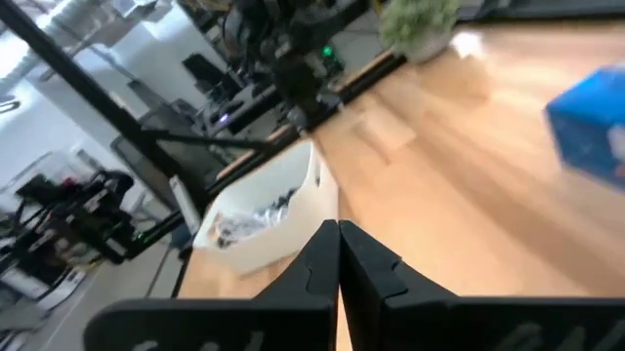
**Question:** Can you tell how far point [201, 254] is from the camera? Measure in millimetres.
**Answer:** 599mm

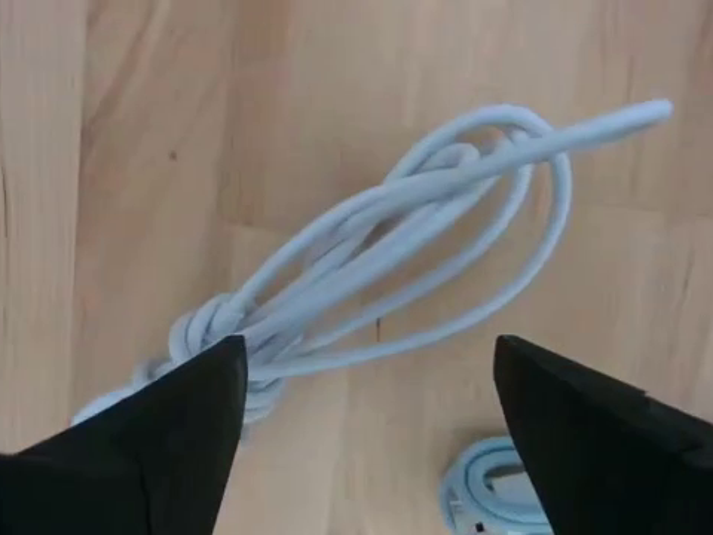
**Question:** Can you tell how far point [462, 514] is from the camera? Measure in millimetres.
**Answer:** 131mm

